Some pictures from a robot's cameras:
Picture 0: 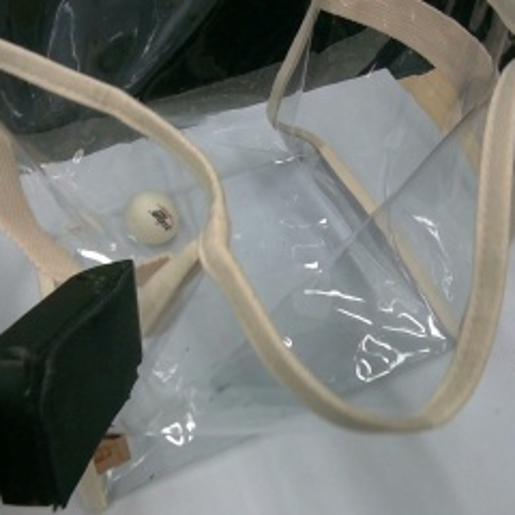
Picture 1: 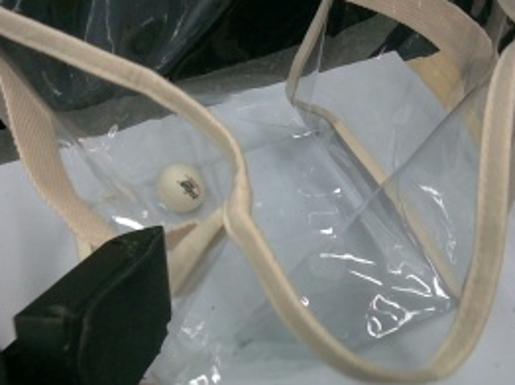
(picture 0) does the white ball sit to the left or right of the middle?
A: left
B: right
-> A
